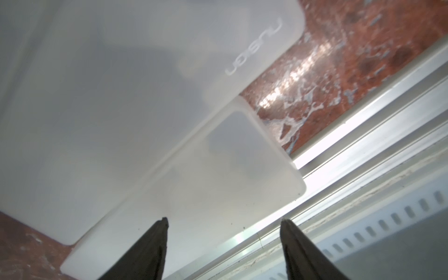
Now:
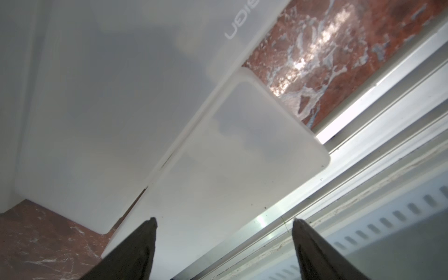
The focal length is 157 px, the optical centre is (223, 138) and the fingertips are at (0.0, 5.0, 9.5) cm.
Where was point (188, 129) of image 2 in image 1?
[179, 147]
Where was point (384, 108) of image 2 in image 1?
[351, 143]
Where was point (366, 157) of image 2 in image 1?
[334, 183]
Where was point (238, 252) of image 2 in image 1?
[211, 267]
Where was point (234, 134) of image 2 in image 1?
[223, 156]
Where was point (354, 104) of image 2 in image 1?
[327, 137]
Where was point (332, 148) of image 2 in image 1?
[306, 173]
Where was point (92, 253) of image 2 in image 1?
[49, 264]
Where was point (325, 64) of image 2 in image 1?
[306, 100]
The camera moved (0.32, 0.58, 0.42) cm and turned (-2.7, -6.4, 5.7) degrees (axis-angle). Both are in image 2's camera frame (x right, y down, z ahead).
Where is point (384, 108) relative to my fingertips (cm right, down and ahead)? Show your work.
In image 1: (351, 143)
Lens distortion: small, but non-square pixels can throw off triangulation
Depth by eye ≈ 9.5 cm
Right of the camera = (x - centre x) * depth / focal length = (384 - 223) * 9.5 / 157 = 9.7 cm
Down from the camera = (y - centre y) * depth / focal length = (108 - 138) * 9.5 / 157 = -1.8 cm
Offset = (right, down, depth) - fingertips = (9.7, -1.8, 9.5) - (0.0, 5.0, 9.5) = (9.7, -6.8, 0.0) cm
Is that point where the fingertips would close? no
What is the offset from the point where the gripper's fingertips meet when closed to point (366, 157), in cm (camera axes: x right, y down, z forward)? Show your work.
In image 1: (334, 183)
Lens distortion: small
Without the rotation = (334, 183) rotated by (2.7, 6.4, -5.7) degrees = (365, 166)
Shift in y = 166 - 157 = 9 px, too small to triangulate
Depth by eye ≈ 11.1 cm
Right of the camera = (x - centre x) * depth / focal length = (366 - 223) * 11.1 / 157 = 10.1 cm
Down from the camera = (y - centre y) * depth / focal length = (157 - 138) * 11.1 / 157 = 1.3 cm
Offset = (right, down, depth) - fingertips = (10.1, 1.3, 11.1) - (0.0, 5.0, 9.5) = (10.1, -3.7, 1.6) cm
Is that point where the fingertips would close? no
